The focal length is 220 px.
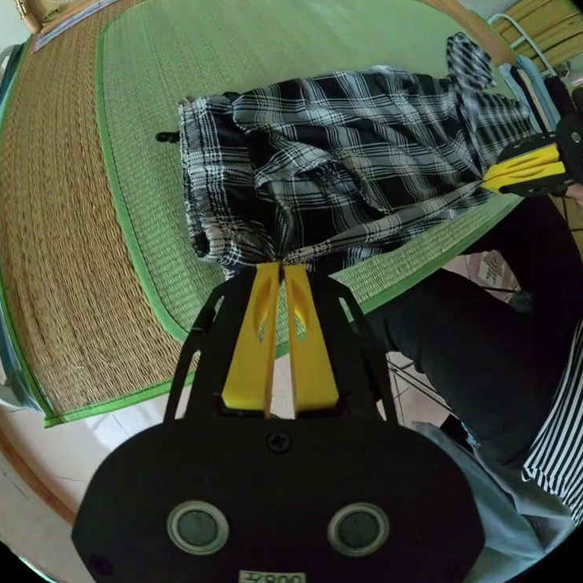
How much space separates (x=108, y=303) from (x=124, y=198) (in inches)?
7.57

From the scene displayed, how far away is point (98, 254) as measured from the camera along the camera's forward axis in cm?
31.0

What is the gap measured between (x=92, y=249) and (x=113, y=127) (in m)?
0.259

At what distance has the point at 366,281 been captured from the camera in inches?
14.70

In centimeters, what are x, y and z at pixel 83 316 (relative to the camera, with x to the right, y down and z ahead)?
(-39.2, 5.5, 30.9)

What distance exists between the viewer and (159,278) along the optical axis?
0.333m

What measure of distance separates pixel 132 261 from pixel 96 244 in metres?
0.090

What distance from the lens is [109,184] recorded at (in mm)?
300

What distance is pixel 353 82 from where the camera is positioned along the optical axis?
0.302 m

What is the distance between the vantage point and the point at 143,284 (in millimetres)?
328

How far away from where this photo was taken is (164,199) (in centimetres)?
32.1

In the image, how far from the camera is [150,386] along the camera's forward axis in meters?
0.337

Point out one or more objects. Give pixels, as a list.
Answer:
- checkered pants [339,156]
- green mat [244,37]

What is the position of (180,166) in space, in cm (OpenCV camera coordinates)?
(-19.4, -21.7, 32.1)

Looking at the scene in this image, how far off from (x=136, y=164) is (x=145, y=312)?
0.894 feet
